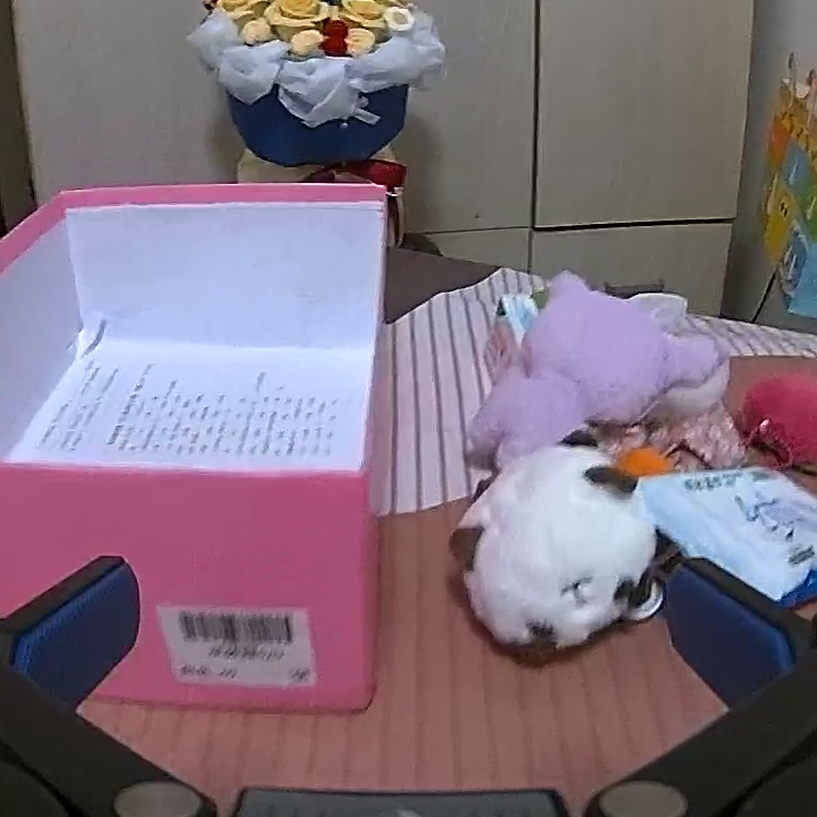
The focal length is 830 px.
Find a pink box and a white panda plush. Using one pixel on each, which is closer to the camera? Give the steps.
Pink box: at (149, 380), depth ≈ 48.9 cm
White panda plush: at (554, 550), depth ≈ 28.0 cm
Compare the depths: 28.0 < 48.9
Closer: white panda plush
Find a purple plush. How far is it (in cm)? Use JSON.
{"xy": [598, 360], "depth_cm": 37.9}
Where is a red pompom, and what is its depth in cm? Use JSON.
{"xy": [788, 415], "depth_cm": 40.4}
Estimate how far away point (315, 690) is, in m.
0.27
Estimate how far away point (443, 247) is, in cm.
119.4
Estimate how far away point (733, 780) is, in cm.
6.1
